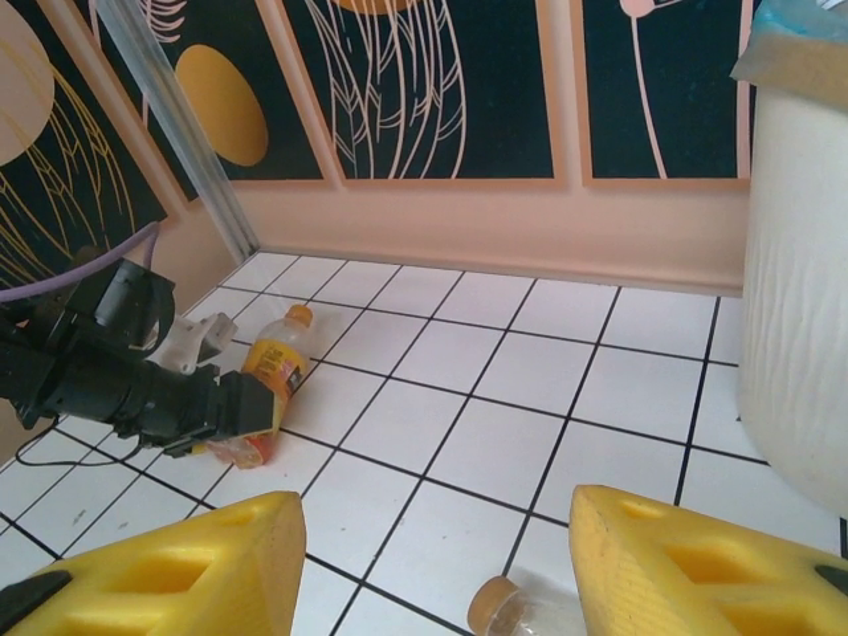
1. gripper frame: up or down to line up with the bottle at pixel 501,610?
Down
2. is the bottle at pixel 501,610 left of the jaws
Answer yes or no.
No
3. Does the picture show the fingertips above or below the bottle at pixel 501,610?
Above
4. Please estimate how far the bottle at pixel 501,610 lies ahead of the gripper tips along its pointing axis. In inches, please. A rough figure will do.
~6in
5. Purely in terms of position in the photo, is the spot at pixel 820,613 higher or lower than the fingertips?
Lower
